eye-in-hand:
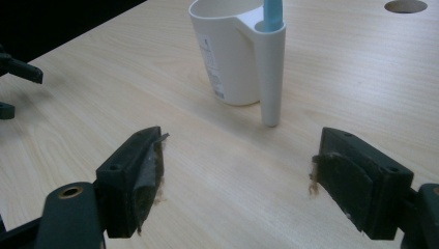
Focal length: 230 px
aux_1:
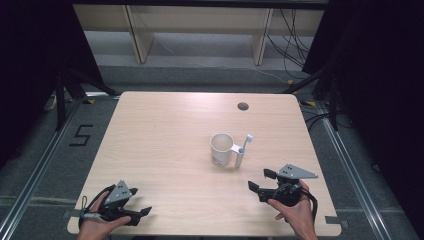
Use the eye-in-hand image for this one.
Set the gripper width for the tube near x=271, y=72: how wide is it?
Approximately 0.018 m

